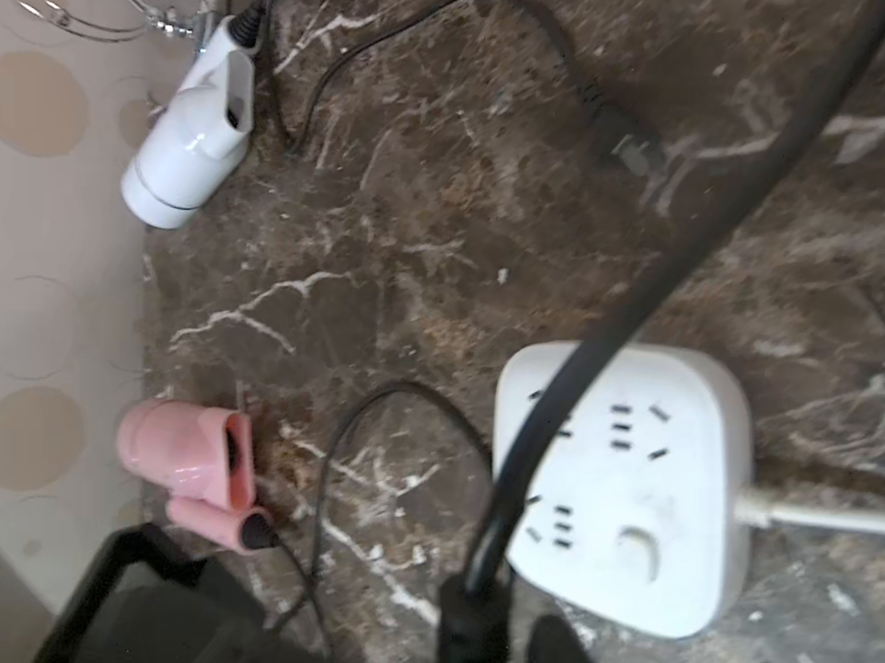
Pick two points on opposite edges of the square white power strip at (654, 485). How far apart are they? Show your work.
Actual span ≈ 10.1 cm
Edge pixels: (606, 617), (702, 354)
Span in pixels = √((702 − 606)² + (617 − 354)²) = 280 px
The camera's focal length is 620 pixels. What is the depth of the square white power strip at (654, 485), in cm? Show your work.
Distance from the camera = focal length × actual span / span in pixels = 620 × 10.1 / 280 = 22.4 cm
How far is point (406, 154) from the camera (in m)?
0.368
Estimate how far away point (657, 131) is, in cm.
25.6
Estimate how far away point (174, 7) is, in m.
0.567
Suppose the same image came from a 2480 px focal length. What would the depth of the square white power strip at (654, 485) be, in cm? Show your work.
Distance from the camera = focal length × actual span / span in pixels = 2480 × 10.1 / 280 = 89.5 cm
